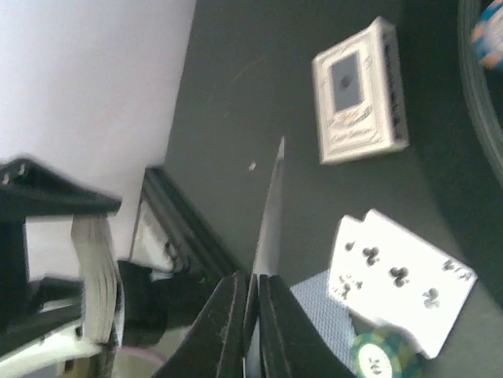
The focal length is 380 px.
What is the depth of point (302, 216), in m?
0.352
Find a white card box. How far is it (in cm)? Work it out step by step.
Pixel: (362, 105)
Endpoints: (351, 36), (364, 156)
Size in the image = sqrt((364 - 351)**2 + (156 - 36)**2) = 121 px
True size ~ 9.1 cm
Depth = focal length * true size / size in the image = 380 * 9.1 / 121 = 28.6 cm
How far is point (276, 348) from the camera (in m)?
0.061
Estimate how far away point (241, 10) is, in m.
0.459
